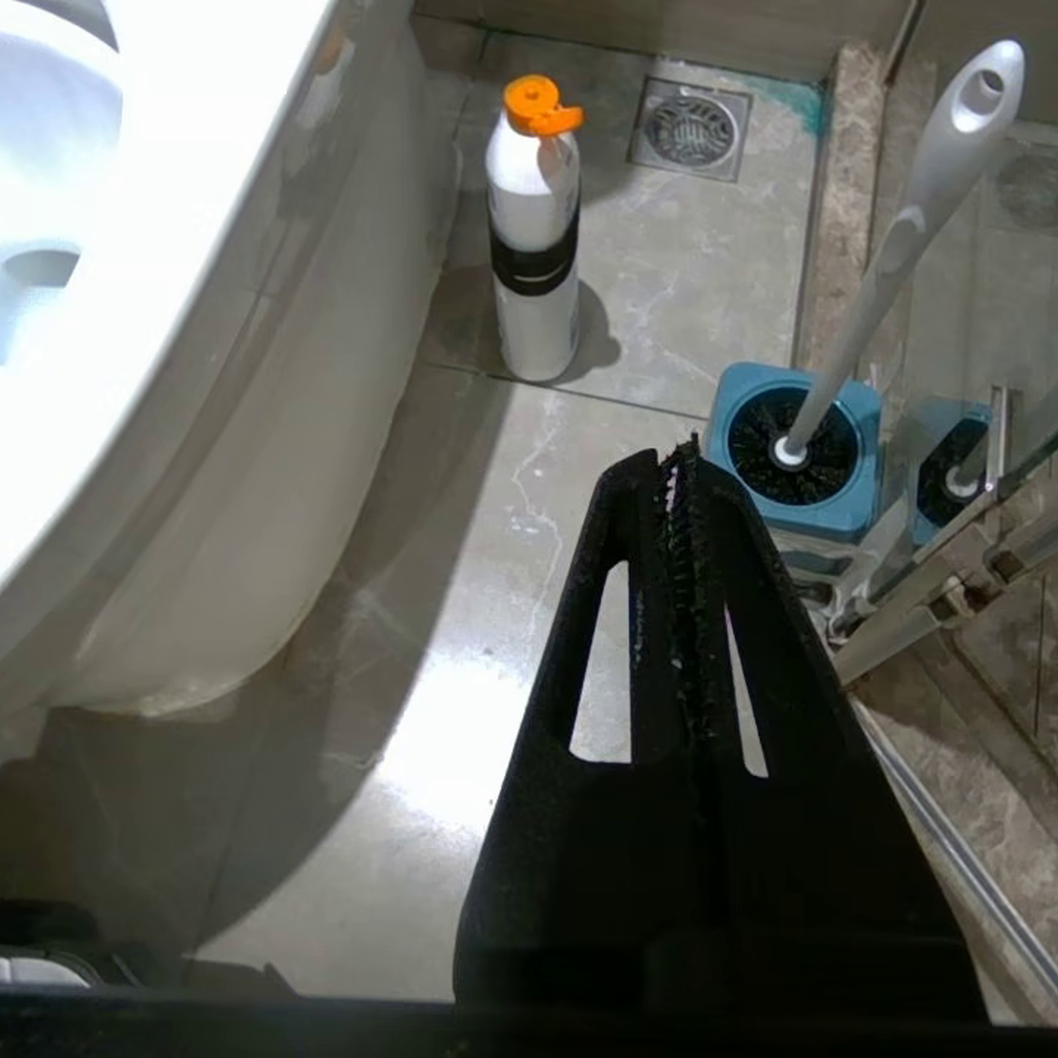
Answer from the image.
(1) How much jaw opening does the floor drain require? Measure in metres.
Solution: 0.097
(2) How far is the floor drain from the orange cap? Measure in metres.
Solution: 0.381
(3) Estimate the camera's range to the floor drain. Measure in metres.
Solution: 0.846
